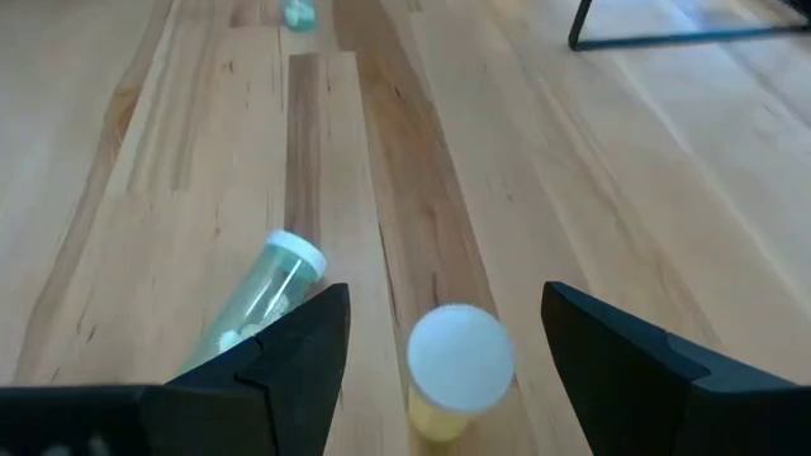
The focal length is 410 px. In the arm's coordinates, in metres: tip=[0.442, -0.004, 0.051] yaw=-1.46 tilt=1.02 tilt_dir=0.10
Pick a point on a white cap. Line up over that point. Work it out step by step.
White cap: at (460, 355)
Spot straight below the gripper: (452, 297)
Offset right in the image: about 0.001 m
Offset up in the image: about -0.016 m
Image right, in the arm's axes = (cos(yaw), sin(yaw)) = (cos(-1.46), sin(-1.46)) = (0.111, -0.994)
Image up, in the arm's axes = (-sin(yaw), cos(yaw)) = (0.994, 0.111)
Move = offset right * image right + offset up * image up = 0.001 * (0.111, -0.994) + (-0.016) * (0.994, 0.111) = (-0.016, -0.003) m
Goal = tip + move = (0.442, -0.004) + (-0.016, -0.003) = (0.426, -0.007) m
Length of the move = sqrt((-0.016)^2 + (-0.003)^2) = 0.016 m
Lined up already (within 0.02 m)? 0.016 < 0.02, so yes
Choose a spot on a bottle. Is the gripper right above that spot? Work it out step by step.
Bottle: at (288, 266)
Spot straight below the gripper: (452, 297)
Offset right in the image: about -0.059 m
Offset up in the image: about 0.033 m
Image right, in the arm's axes = (cos(yaw), sin(yaw)) = (cos(-1.46), sin(-1.46)) = (0.111, -0.994)
Image up, in the arm's axes = (-sin(yaw), cos(yaw)) = (0.994, 0.111)
Move = offset right * image right + offset up * image up = -0.059 * (0.111, -0.994) + 0.033 * (0.994, 0.111) = (0.026, 0.062) m
Goal = tip + move = (0.442, -0.004) + (0.026, 0.062) = (0.468, 0.058) m
Length of the move = sqrt(0.026^2 + 0.062^2) = 0.067 m
Lined up (within 0.02 m)? 0.067 >= 0.02, so no
